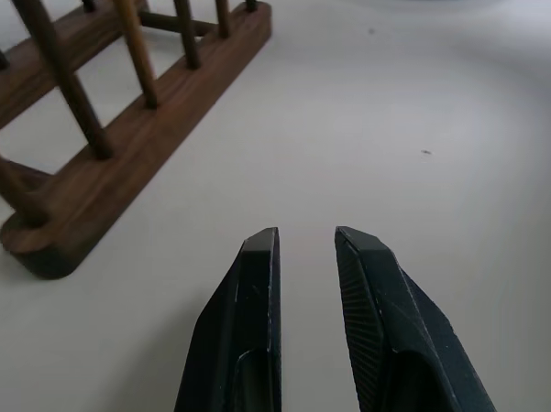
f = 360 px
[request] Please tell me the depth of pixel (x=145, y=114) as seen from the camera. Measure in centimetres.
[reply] approximately 16.7 centimetres
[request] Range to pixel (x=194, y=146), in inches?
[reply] approximately 7.4 inches
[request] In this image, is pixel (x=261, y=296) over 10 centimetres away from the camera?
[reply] no
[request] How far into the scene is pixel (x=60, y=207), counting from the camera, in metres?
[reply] approximately 0.135 metres
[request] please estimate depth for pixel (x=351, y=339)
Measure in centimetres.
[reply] approximately 7.8 centimetres
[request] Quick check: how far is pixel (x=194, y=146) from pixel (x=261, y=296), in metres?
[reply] approximately 0.134 metres
